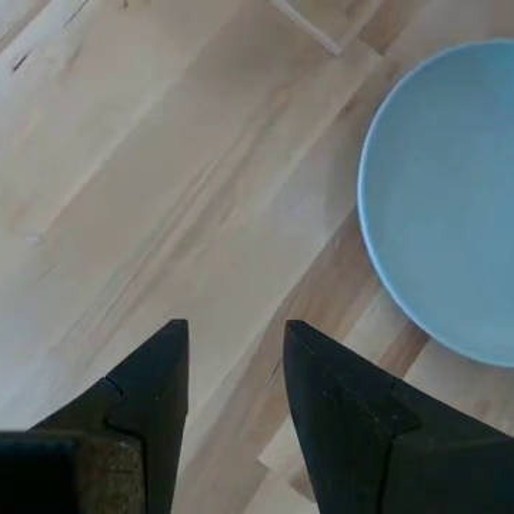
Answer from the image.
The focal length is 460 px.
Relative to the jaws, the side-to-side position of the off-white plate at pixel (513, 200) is 193 millimetres to the right.
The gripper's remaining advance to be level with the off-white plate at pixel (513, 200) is 199 millimetres.
